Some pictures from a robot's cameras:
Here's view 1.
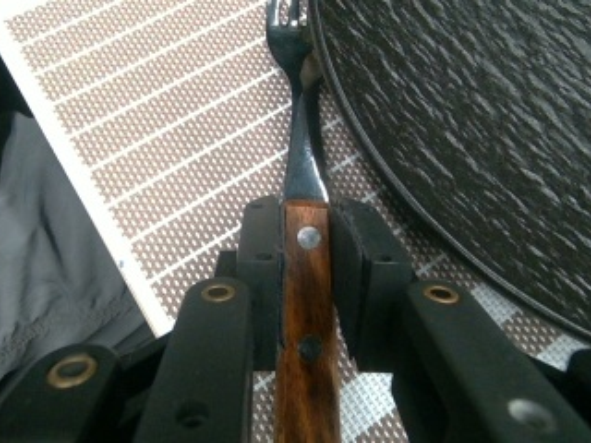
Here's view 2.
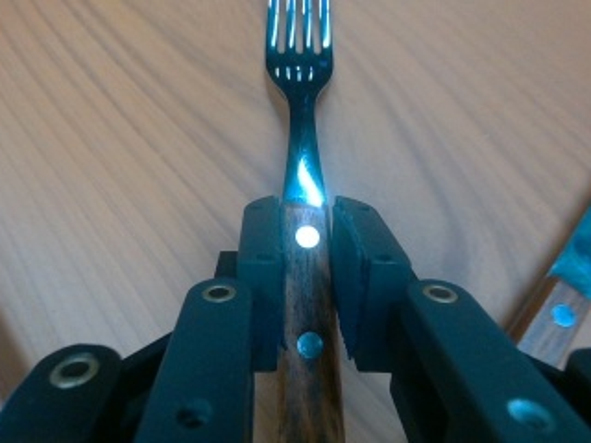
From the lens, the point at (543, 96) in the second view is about 14.4 cm away.
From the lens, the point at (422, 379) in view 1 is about 6.4 cm away.
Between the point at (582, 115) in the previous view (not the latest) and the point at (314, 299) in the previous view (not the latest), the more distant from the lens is the point at (582, 115) in the previous view (not the latest).
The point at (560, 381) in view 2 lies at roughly 6.2 cm from the camera.
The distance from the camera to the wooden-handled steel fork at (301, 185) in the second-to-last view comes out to 10.0 cm.
